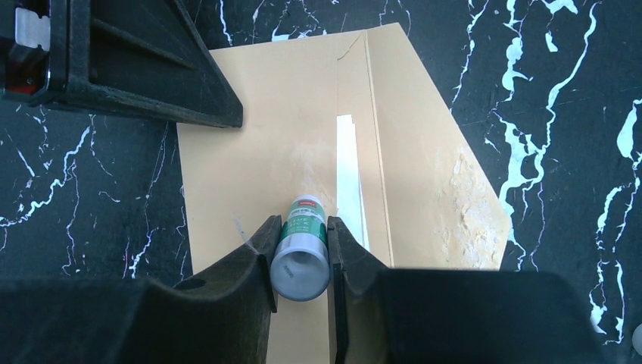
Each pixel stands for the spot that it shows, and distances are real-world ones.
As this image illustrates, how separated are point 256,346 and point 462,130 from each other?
0.150 metres

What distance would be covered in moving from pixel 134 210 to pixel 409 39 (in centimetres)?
18.0

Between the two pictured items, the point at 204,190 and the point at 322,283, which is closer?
the point at 322,283

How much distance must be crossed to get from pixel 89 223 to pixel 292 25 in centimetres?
16.0

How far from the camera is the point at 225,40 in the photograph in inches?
7.14

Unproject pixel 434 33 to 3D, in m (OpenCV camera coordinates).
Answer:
(0.061, -0.082, 0.178)

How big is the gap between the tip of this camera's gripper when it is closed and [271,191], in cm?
3.9

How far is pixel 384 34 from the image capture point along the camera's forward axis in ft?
0.583

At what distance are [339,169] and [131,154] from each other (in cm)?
11.8

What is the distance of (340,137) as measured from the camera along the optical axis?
0.179 meters

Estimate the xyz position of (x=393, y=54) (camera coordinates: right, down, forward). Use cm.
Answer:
(3.9, -7.1, 17.8)

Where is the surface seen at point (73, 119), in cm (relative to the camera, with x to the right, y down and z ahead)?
(-14.1, -3.7, 18.5)

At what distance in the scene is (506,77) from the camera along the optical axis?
17.7 cm

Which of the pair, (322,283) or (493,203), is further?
(493,203)

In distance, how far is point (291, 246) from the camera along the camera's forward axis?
11.1 cm

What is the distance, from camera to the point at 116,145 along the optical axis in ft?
0.604

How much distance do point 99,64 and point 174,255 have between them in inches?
4.30

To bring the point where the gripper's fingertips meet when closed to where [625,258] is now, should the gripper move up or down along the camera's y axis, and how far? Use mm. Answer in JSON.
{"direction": "down", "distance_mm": 22}

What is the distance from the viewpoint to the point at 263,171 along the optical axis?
0.180m

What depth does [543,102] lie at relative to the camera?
0.176 metres

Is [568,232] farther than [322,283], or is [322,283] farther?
[568,232]

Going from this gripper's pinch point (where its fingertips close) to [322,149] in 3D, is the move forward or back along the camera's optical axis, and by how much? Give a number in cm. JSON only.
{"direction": "forward", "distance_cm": 3.0}

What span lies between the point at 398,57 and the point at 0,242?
24.9cm

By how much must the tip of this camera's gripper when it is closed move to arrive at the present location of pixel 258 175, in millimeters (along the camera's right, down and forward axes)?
(-27, -23, 31)

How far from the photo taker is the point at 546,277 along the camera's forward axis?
34 mm
